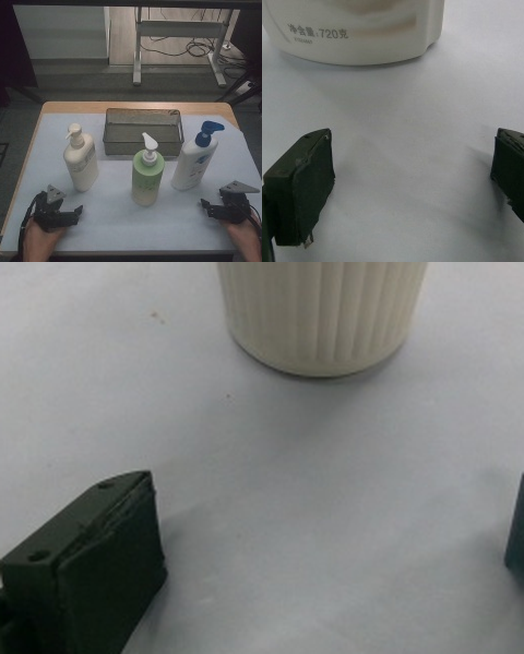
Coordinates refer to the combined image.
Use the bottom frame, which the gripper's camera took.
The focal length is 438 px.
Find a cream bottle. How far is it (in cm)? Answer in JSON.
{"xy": [324, 317], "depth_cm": 10.5}
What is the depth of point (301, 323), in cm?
10.7
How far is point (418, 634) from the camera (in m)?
0.097
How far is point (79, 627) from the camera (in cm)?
6.5
